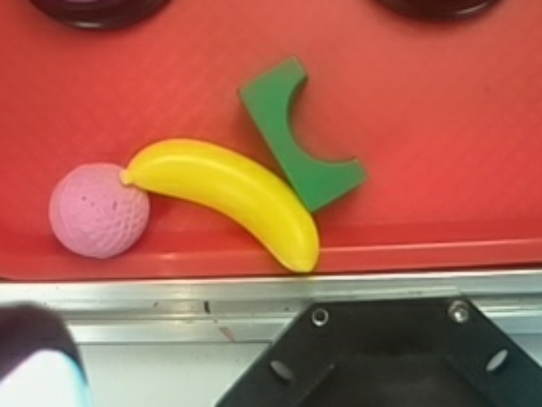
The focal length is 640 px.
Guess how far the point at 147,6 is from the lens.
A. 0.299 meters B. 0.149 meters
A
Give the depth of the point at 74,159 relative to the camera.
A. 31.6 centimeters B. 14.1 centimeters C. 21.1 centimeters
A
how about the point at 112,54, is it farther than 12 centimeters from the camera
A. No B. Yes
B
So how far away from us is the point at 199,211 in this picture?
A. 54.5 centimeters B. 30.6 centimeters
B
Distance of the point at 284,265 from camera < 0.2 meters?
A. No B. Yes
A
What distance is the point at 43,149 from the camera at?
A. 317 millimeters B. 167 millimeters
A
